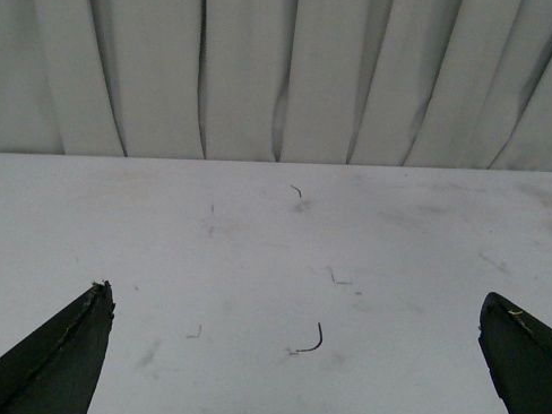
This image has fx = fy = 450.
Question: What's the depth of the spot at pixel (524, 354) in this frame?
Answer: Roughly 8.9 cm from the viewpoint.

Question: the spot at pixel (109, 94) or the spot at pixel (71, 312) nearer to camera
Answer: The spot at pixel (71, 312) is closer.

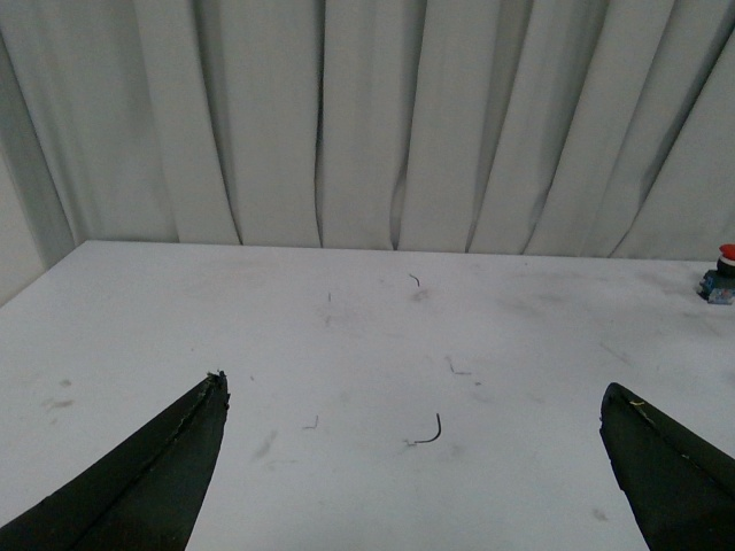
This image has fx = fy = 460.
Question: What's the depth of the spot at pixel (431, 297) in this frame?
Answer: Roughly 60.4 cm from the viewpoint.

Question: the spot at pixel (231, 532) or the spot at pixel (716, 227) nearer to camera
Answer: The spot at pixel (231, 532) is closer.

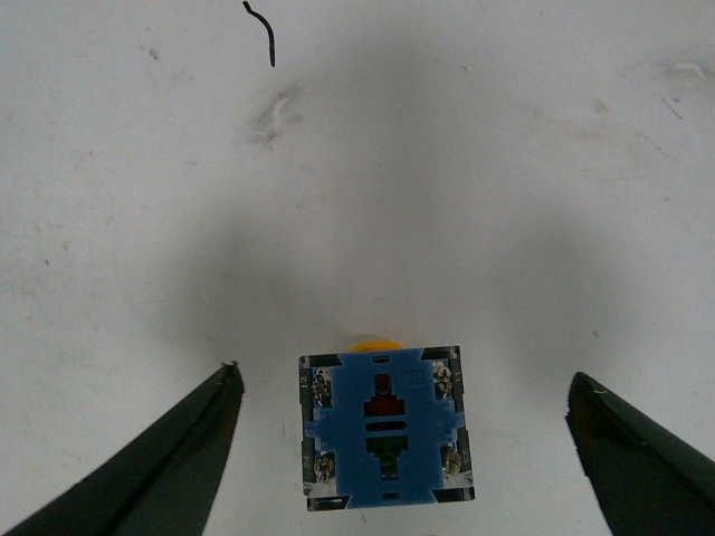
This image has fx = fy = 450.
Question: What's the depth of the spot at pixel (95, 333) in this frame?
Answer: Roughly 16.5 cm from the viewpoint.

Question: the spot at pixel (269, 510) or the spot at pixel (355, 160) nearer to camera
Answer: The spot at pixel (269, 510) is closer.

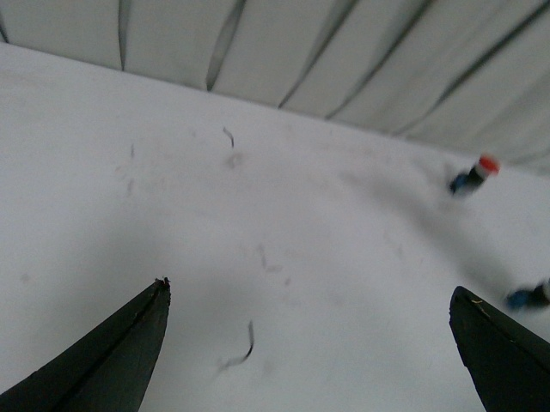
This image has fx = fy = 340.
Question: What's the depth of the spot at pixel (461, 145) in this frame?
Answer: Roughly 62.9 cm from the viewpoint.

Question: the spot at pixel (214, 335) or the spot at pixel (168, 71) nearer to camera
Answer: The spot at pixel (214, 335) is closer.

